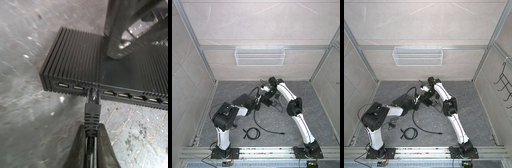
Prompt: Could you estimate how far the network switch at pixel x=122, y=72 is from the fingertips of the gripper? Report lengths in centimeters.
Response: approx. 5.7 cm

